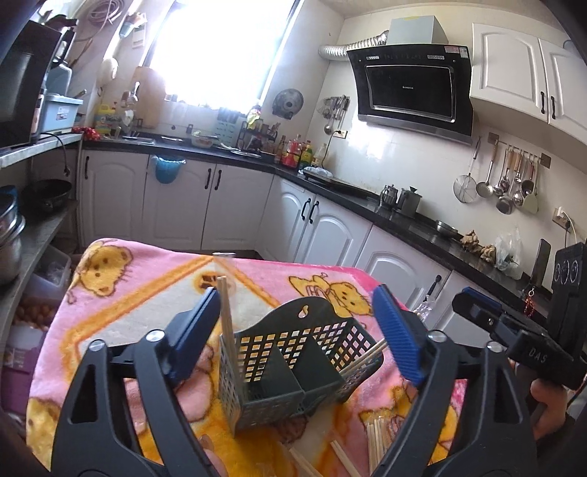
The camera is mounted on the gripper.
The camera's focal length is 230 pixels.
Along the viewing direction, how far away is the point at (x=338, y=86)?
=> 1.769 m
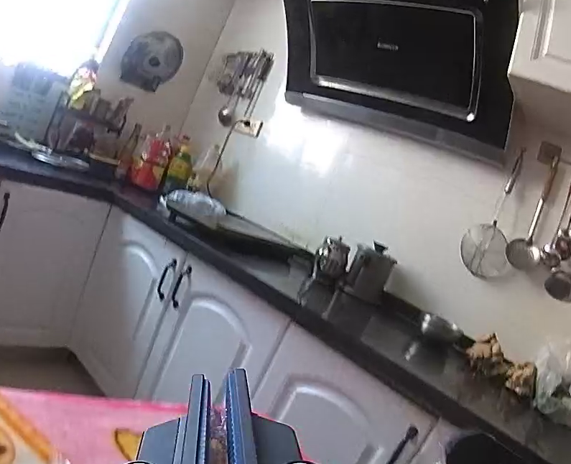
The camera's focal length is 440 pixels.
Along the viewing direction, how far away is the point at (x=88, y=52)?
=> 1.744 m
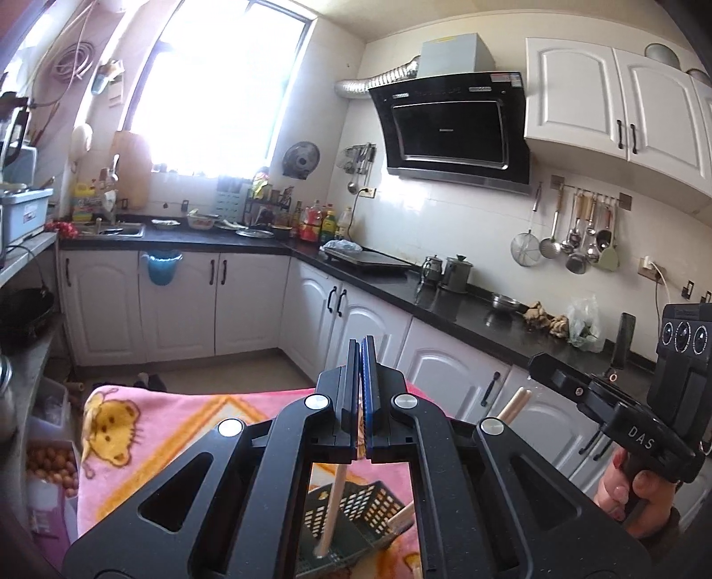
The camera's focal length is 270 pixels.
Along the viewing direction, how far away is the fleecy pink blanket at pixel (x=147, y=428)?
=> 0.343 m
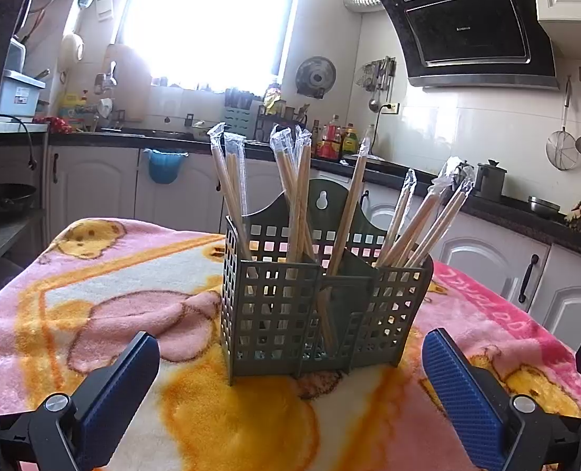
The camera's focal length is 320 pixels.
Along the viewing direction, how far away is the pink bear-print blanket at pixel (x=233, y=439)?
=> 0.183 m
